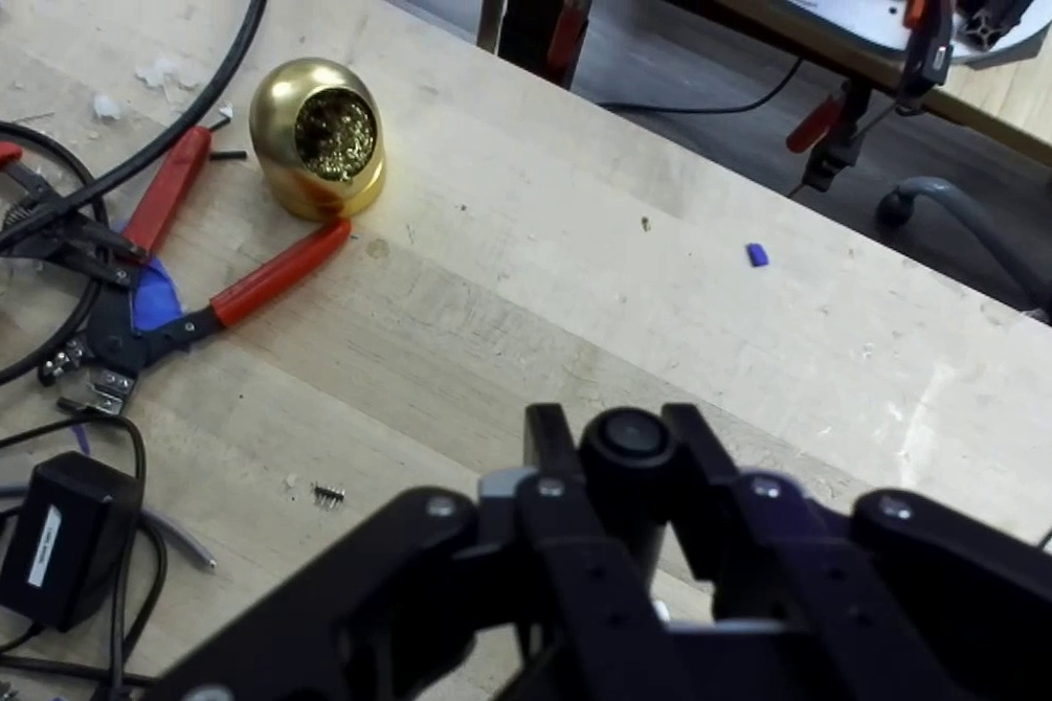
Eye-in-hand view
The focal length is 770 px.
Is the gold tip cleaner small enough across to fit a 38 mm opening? no
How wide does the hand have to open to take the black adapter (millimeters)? 47 mm
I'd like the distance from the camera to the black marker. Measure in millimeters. 145 mm.
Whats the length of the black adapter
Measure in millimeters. Somewhere around 75 mm.
